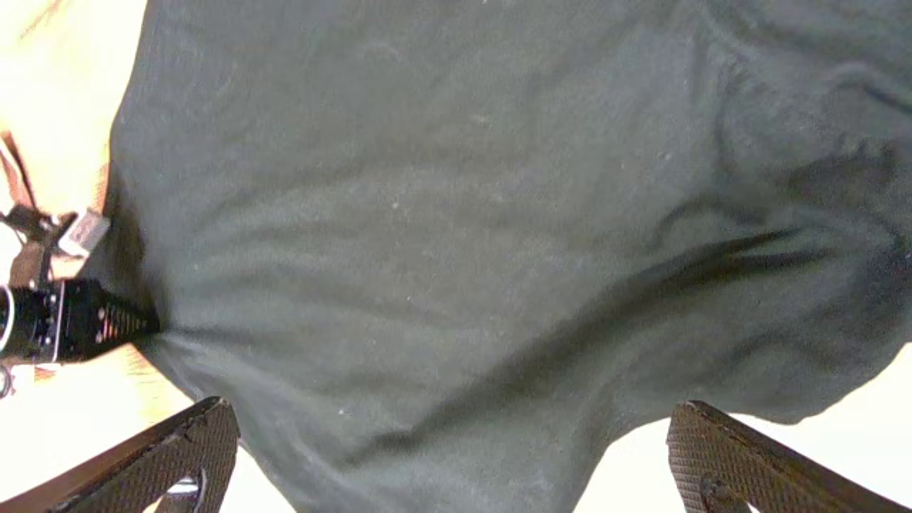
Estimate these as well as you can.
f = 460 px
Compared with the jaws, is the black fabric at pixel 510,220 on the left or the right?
right
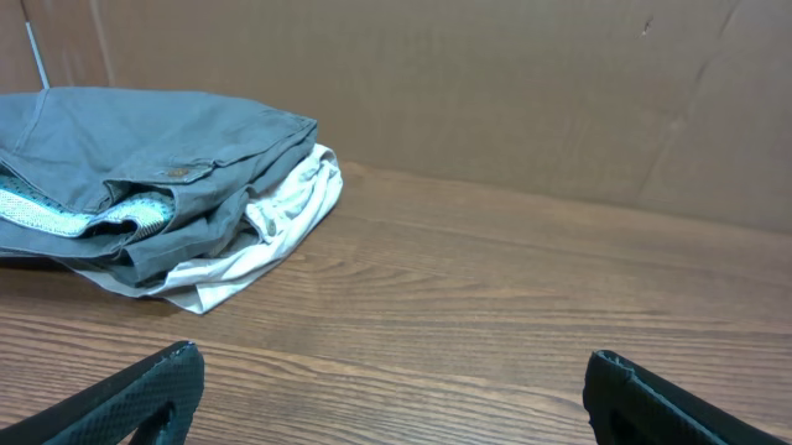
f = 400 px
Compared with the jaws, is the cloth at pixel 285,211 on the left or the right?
left
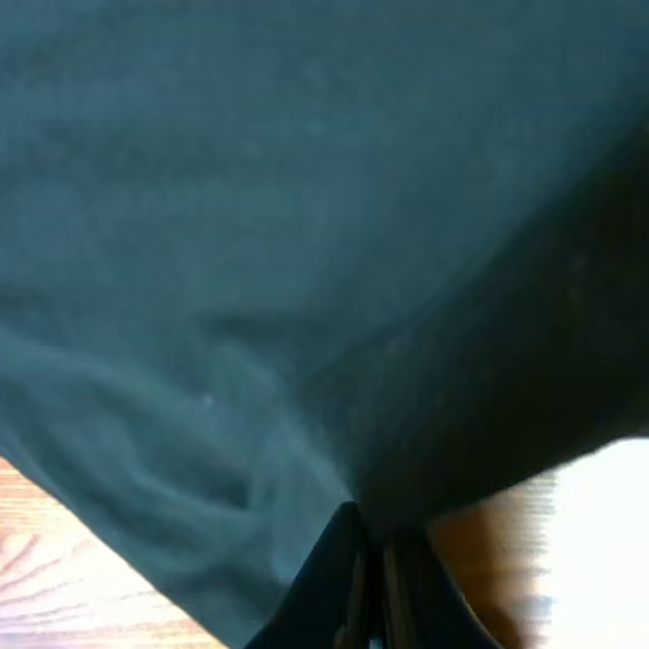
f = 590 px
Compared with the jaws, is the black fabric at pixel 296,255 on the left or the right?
left
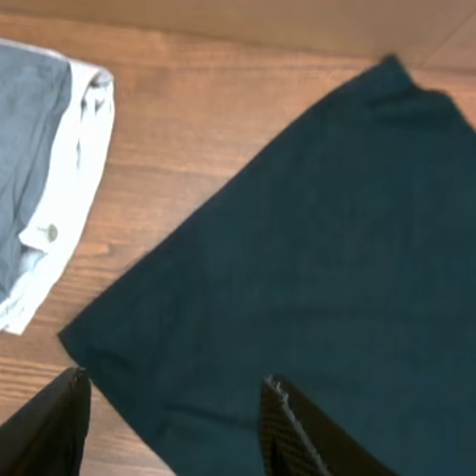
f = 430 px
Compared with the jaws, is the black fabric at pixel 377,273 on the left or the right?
right
